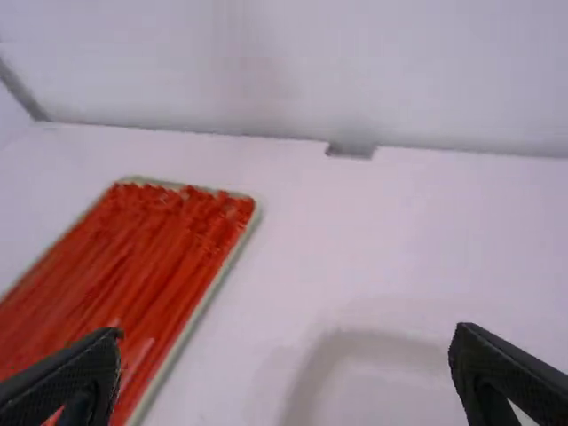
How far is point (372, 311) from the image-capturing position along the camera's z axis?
1.042 ft

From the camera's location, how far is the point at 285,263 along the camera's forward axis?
1.229 feet

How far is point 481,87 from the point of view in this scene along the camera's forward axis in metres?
0.393

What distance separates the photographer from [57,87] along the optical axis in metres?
0.696

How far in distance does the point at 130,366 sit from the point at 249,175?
0.277 m

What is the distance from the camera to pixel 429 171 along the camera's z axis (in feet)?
1.386

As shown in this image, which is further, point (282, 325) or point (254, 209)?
point (254, 209)

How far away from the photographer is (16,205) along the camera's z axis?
0.561 m

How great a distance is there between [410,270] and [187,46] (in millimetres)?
437

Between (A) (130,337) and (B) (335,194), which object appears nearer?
(A) (130,337)

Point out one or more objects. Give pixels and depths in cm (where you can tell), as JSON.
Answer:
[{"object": "dish", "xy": [373, 372], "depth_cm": 27.9}, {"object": "cable ties", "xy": [134, 257]}]

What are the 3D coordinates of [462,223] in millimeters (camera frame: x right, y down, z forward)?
(185, 6, 362)

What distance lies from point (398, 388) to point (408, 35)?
358 millimetres

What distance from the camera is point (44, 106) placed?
2.501 ft

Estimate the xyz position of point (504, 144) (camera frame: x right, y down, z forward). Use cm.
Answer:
(27.1, -9.0, 42.7)

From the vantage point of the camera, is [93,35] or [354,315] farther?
[93,35]

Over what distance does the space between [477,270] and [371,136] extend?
246 mm

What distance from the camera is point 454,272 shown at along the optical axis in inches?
12.84
